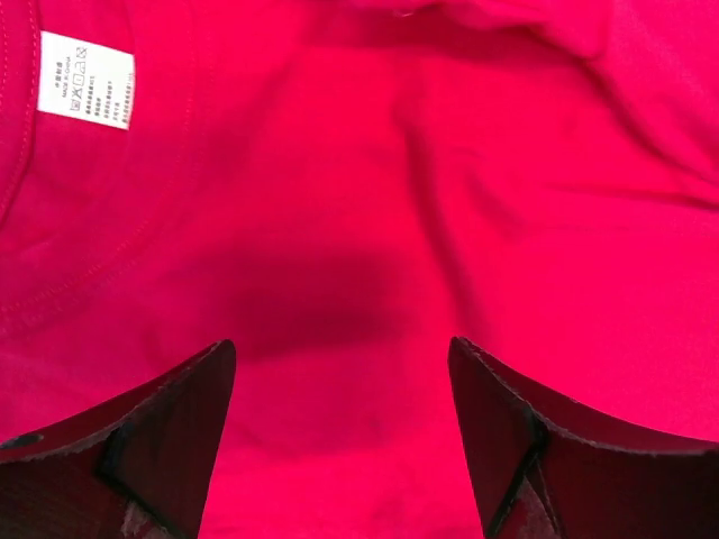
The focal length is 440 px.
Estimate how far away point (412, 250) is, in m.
0.174
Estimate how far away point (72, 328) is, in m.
0.160
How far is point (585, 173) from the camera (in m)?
0.182
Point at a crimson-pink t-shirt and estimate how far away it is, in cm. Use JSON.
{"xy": [343, 185], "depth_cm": 16.2}
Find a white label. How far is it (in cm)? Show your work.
Location: (85, 78)
Endpoints: (76, 119), (92, 44)
Apparent size = sqrt((92 - 76)**2 + (119 - 44)**2) = 77 px
Real size ~ 2.4 cm
Distance = focal length * real size / apparent size = 440 * 2.4 / 77 = 13.7 cm
